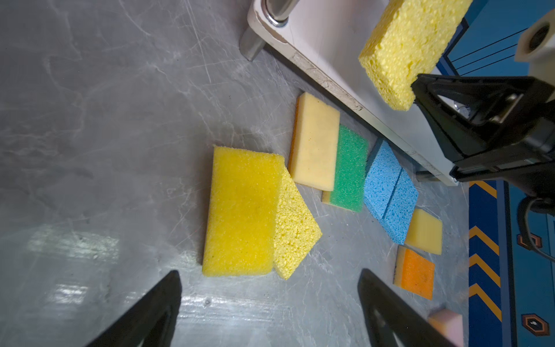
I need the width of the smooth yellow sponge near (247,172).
6.6 cm.

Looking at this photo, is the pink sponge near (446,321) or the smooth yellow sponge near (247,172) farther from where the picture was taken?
The pink sponge.

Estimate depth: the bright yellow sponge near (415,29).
16.1 cm.

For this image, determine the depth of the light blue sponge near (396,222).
36.5 cm.

